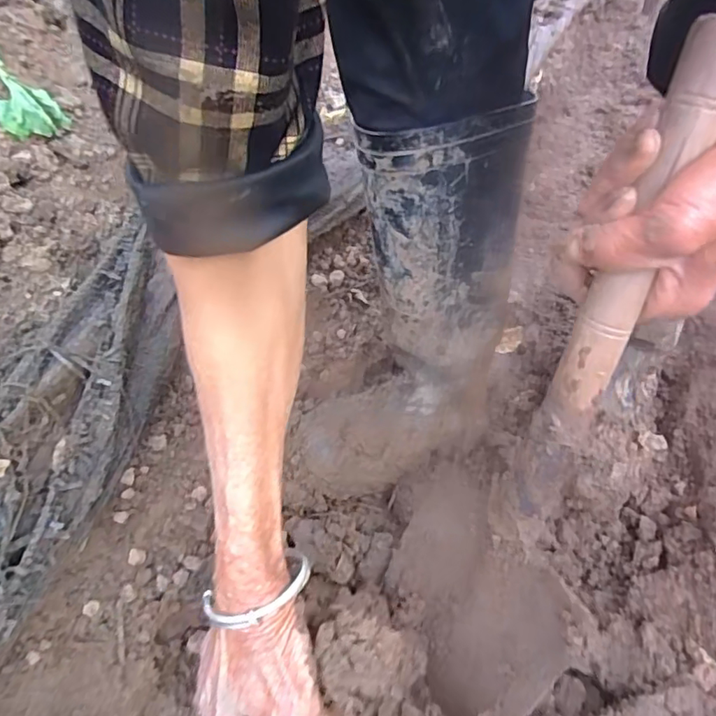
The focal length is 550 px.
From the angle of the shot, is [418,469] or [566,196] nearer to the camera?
[418,469]

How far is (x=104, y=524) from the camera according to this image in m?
0.41

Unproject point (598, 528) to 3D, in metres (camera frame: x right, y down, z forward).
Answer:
(0.225, 0.158, 0.514)

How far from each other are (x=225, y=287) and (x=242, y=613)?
183mm

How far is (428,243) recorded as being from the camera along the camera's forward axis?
0.41 metres

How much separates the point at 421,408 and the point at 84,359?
280 millimetres

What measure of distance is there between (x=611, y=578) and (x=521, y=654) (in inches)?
6.99

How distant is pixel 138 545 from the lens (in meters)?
0.42

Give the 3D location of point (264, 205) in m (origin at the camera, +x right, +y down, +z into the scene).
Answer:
(-0.043, -0.071, 0.253)

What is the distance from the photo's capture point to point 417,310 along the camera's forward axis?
0.45m

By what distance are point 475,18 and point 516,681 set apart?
0.41 m

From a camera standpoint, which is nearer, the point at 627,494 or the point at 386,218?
the point at 386,218

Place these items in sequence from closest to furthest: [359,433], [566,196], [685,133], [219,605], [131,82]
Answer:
[131,82] < [685,133] < [219,605] < [359,433] < [566,196]

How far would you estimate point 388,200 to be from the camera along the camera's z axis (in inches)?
15.72

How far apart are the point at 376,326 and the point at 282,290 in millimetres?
349

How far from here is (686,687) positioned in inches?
13.69

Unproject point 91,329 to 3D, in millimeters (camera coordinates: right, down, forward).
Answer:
(-195, -22, 415)

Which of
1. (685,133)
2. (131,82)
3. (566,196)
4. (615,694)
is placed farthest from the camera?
(566,196)

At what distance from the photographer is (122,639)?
1.280 feet

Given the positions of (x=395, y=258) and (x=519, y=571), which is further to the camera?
(x=395, y=258)

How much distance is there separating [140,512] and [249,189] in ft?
0.93

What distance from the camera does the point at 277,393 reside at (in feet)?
1.03

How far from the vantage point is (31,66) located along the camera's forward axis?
56.7 cm
